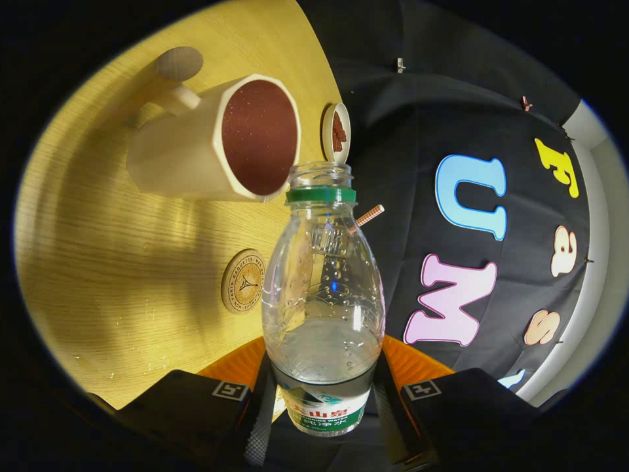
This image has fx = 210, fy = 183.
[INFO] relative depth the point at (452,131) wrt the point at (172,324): 44.4cm
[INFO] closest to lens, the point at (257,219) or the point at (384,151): The point at (257,219)
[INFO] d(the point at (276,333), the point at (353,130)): 84.2cm
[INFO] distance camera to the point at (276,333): 9.0cm
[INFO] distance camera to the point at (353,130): 73.0cm
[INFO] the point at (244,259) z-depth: 25.9cm
